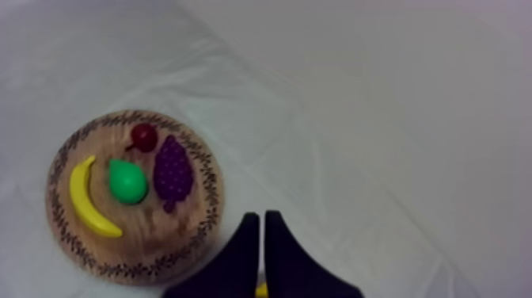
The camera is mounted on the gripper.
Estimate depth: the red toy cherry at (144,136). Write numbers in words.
Forty-six centimetres.
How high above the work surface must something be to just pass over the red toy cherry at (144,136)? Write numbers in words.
Four centimetres.
